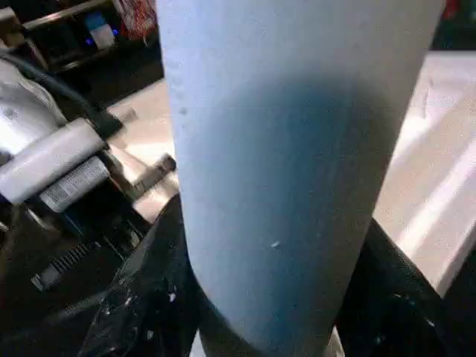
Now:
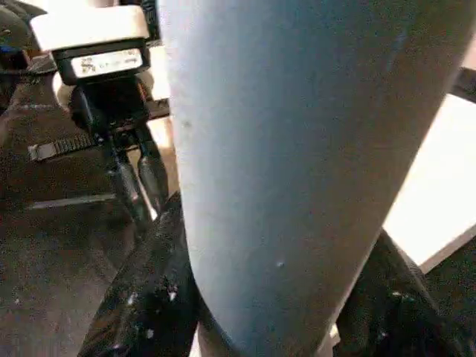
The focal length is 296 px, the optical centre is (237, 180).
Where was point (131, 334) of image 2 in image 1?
on the gripper
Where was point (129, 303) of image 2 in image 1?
on the gripper
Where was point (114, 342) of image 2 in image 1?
on the gripper
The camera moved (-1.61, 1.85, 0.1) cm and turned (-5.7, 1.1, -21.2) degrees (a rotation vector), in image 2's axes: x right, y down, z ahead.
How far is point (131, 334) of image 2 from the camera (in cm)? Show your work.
Match in image 1: it moves with the camera, so can't triangulate
Estimated depth ≈ 5.4 cm
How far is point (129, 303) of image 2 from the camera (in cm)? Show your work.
Match in image 1: it moves with the camera, so can't triangulate
Estimated depth ≈ 5.8 cm
